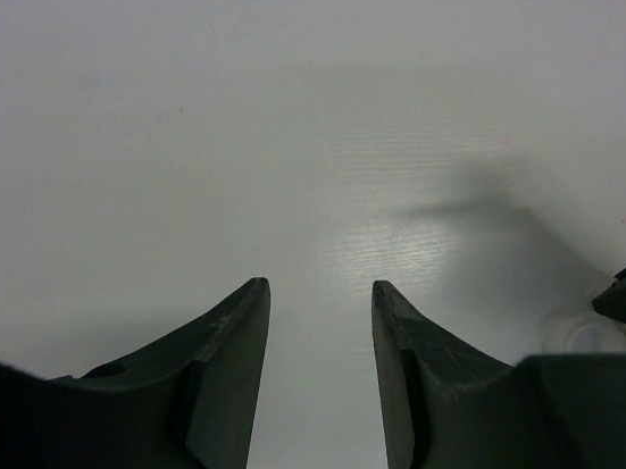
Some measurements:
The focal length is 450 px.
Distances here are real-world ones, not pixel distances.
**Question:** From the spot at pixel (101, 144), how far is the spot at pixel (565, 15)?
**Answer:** 14.3 inches

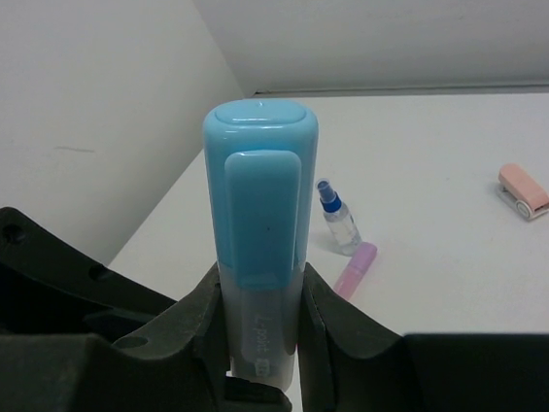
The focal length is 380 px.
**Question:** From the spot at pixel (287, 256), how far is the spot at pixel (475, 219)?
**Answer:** 17.6 inches

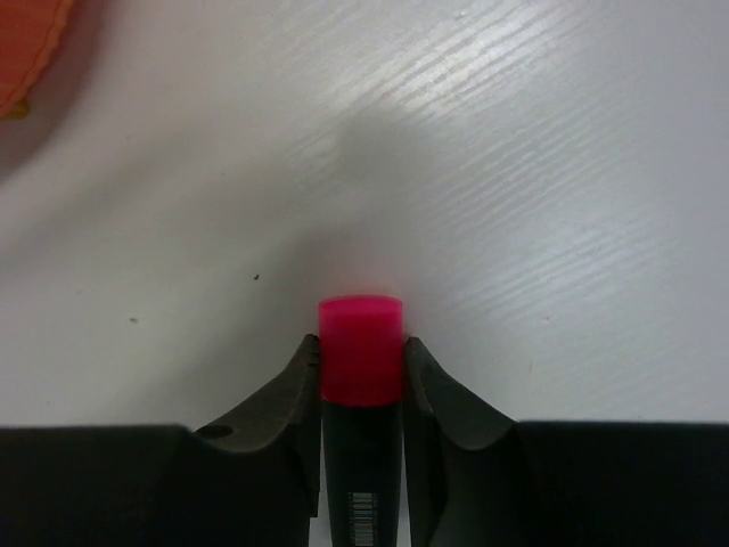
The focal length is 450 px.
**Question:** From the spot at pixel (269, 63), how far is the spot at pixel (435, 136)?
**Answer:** 2.0 inches

